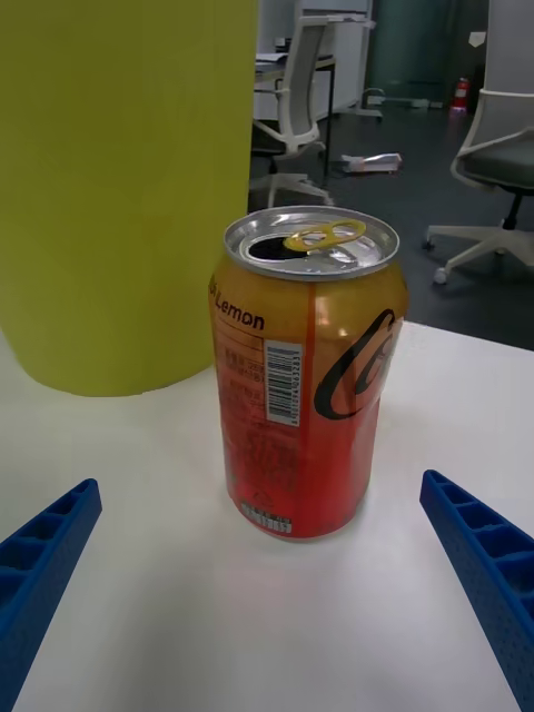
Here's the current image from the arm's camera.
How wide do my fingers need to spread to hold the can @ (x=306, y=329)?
About 0.056 m.
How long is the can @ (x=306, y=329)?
About 0.130 m.
